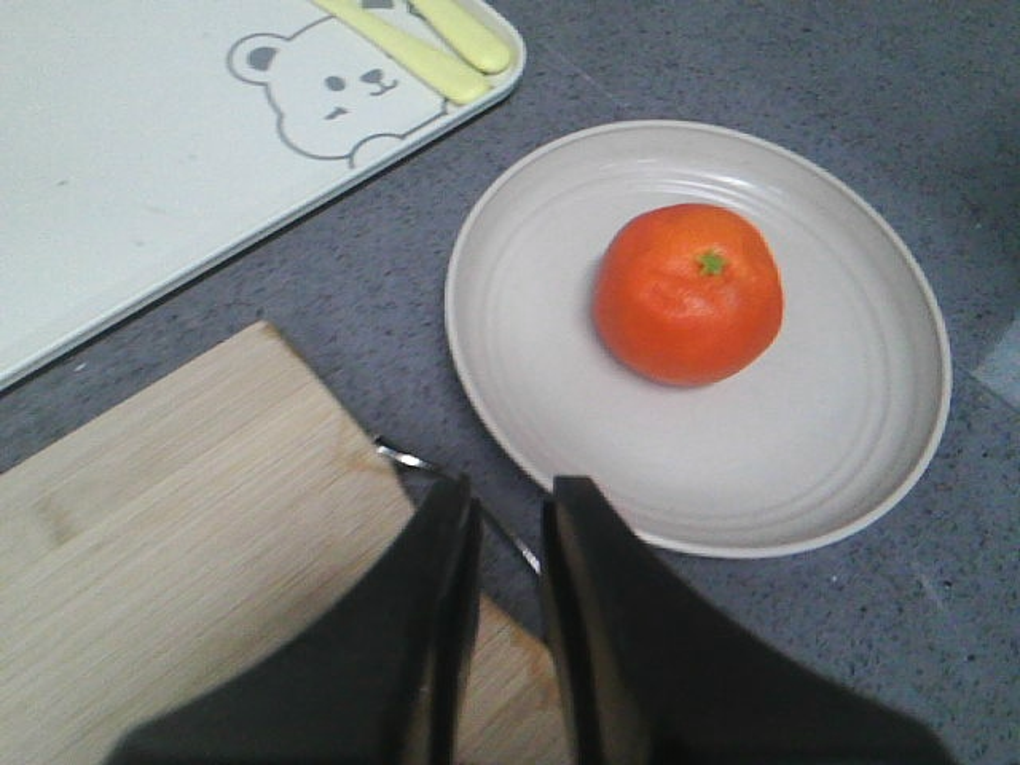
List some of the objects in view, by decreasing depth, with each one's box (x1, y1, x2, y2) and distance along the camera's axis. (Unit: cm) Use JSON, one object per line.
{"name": "white bear cutting board", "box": [0, 0, 524, 389], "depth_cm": 35.4}
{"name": "white plate", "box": [446, 121, 951, 558], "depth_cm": 31.6}
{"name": "thin metal utensil", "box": [373, 435, 542, 575], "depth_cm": 28.9}
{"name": "wooden cutting board", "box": [0, 324, 567, 765], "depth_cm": 26.0}

